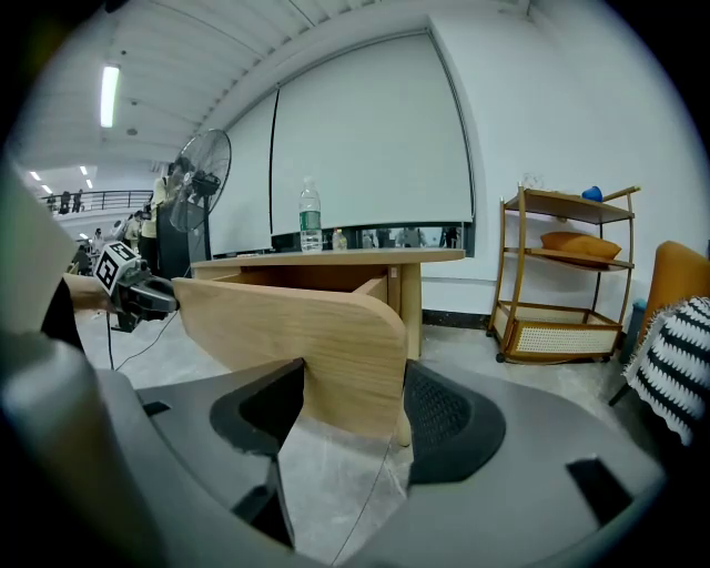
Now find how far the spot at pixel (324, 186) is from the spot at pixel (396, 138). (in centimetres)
66.4
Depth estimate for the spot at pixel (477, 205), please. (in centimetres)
81.9
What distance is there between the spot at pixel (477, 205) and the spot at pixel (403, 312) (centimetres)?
98.7
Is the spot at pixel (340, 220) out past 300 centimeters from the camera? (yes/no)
no
